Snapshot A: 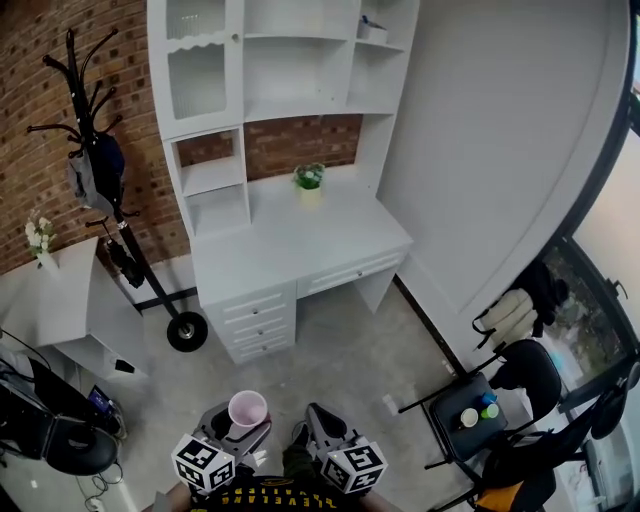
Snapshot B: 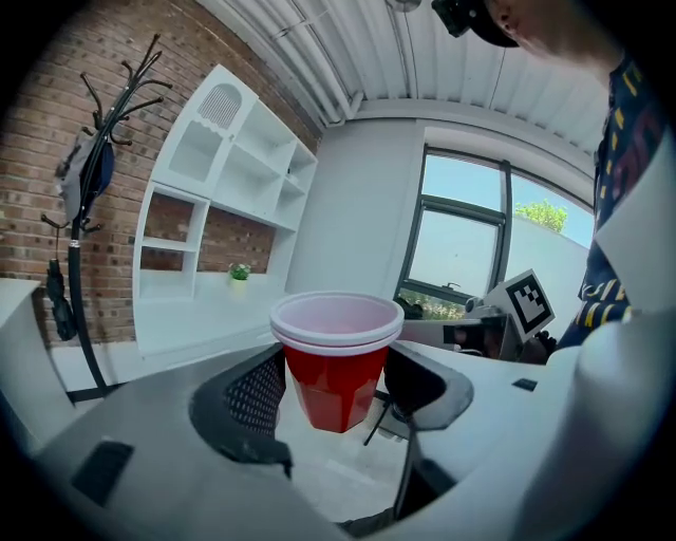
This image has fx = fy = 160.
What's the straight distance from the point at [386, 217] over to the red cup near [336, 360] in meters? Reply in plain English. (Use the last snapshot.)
My estimate is 1.37m.
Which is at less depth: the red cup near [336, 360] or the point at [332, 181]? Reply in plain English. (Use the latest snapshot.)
The red cup near [336, 360].
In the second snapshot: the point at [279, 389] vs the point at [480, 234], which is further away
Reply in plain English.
the point at [480, 234]
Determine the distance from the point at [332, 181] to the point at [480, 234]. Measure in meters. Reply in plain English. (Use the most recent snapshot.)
The distance is about 1.56m.
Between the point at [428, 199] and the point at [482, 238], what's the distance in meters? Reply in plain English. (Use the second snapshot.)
Roughly 0.67m.
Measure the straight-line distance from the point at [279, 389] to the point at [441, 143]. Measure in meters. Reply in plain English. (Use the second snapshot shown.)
It's about 2.21m.
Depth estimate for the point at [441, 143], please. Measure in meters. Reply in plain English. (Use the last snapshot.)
It's 1.30m away.
